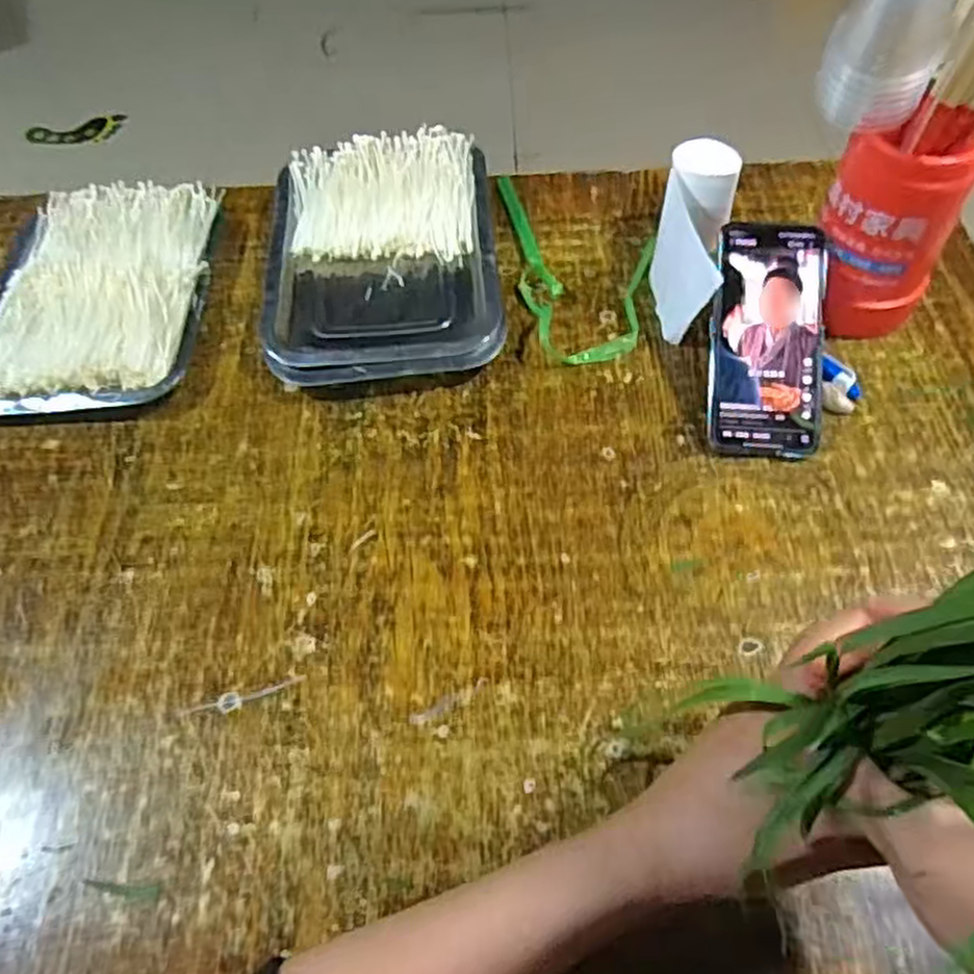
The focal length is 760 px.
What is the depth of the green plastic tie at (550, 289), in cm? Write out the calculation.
Edge pixels: (497, 179), (628, 353)
Real size across the view: about 18.8 cm
Apparent size = sqrt((628 - 497)^2 + (353 - 179)^2) = 218 px
Distance from the camera = focal length * real size / apparent size = 760 * 18.8 / 218 = 65.5 cm
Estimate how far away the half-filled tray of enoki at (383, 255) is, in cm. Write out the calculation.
Edge pixels: (381, 134), (381, 381)
Real size across the view: about 21.1 cm
Apparent size = 381 - 134 = 247 px
Distance from the camera = focal length * real size / apparent size = 760 * 21.1 / 247 = 64.9 cm
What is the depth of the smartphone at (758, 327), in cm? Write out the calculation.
Edge pixels: (770, 223), (761, 457)
Real size across the view: about 17.0 cm
Apparent size = sqrt((770 - 761)^2 + (457 - 223)^2) = 234 px
Distance from the camera = focal length * real size / apparent size = 760 * 17.0 / 234 = 55.2 cm
